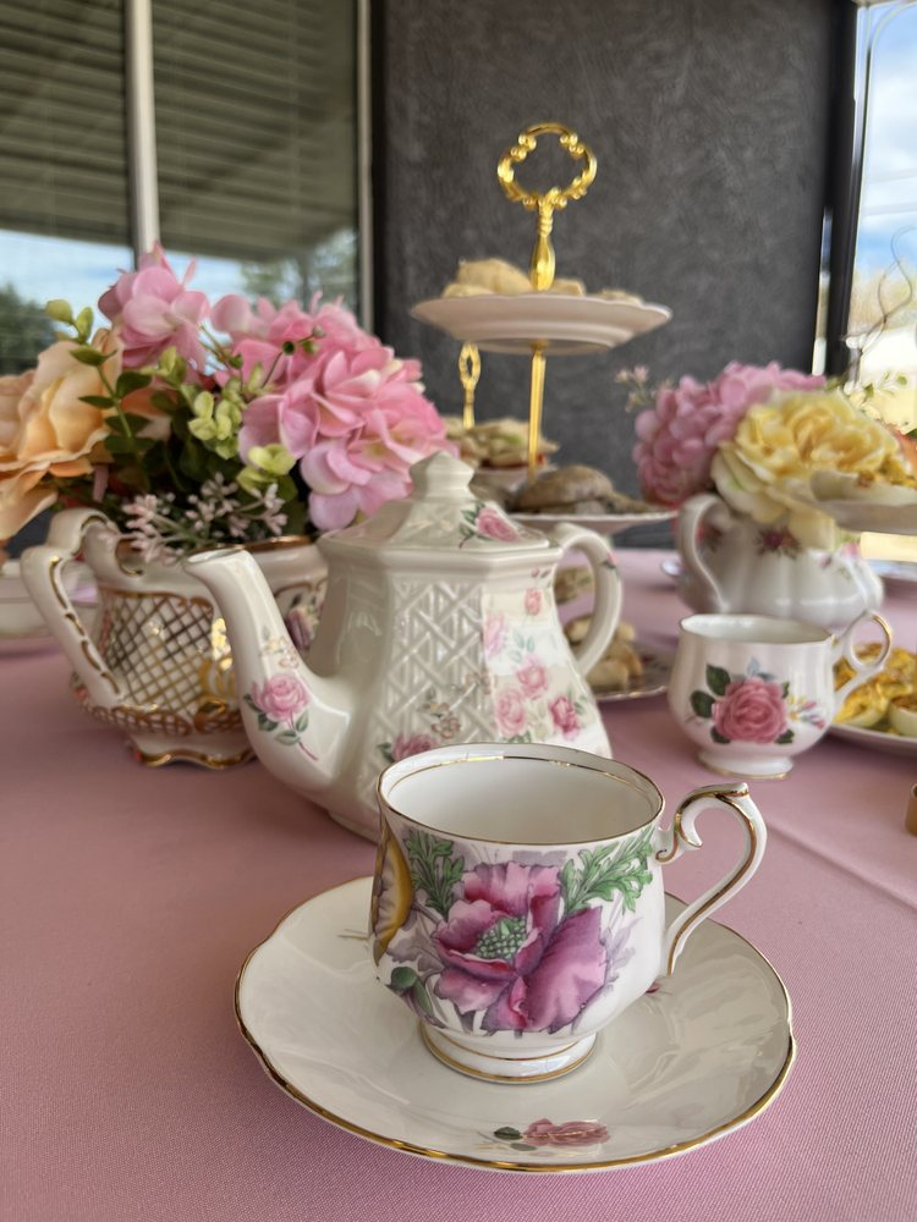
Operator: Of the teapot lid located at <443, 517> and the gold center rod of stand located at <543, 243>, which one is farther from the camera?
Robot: The gold center rod of stand sits farther back.
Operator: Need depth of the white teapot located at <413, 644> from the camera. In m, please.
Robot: I'd say 0.557m.
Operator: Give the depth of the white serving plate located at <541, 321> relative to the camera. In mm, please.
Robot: Close to 813mm.
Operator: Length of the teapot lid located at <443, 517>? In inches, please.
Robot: Looks like 3.9in.
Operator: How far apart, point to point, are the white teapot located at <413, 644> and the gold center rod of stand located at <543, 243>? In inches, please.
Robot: About 17.4in.
